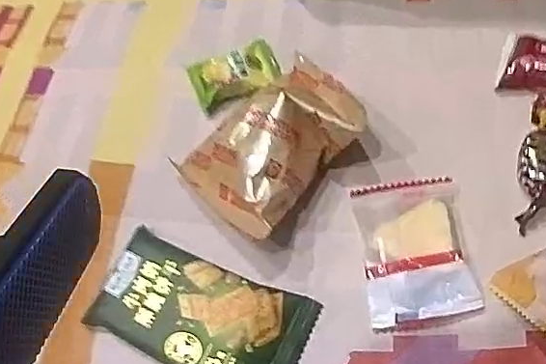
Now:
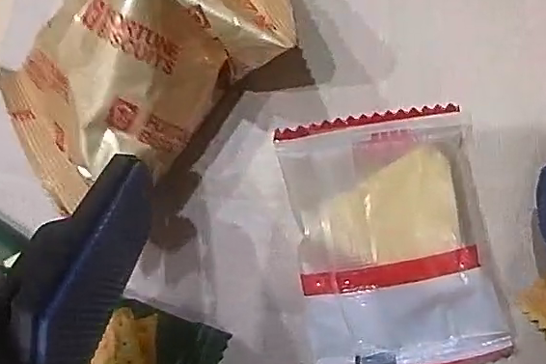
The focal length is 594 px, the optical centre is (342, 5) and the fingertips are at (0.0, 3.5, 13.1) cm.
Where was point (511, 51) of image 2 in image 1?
[483, 147]
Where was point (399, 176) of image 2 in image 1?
[419, 214]
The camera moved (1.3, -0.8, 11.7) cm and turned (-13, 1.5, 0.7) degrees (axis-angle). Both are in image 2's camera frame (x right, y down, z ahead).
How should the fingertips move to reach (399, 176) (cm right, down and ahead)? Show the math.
Same point in image 1: (419, 214)
Lens distortion: too large to triangulate
Depth by eye ≈ 13.3 cm
Right of the camera ≈ 1.3 cm
Down from the camera ≈ 4.0 cm
From the fingertips = (right, down, depth) - fingertips = (1.3, 4.0, 13.3) - (0.0, 3.5, 13.1) = (1.3, 0.5, 0.2) cm
Between the fingers? yes
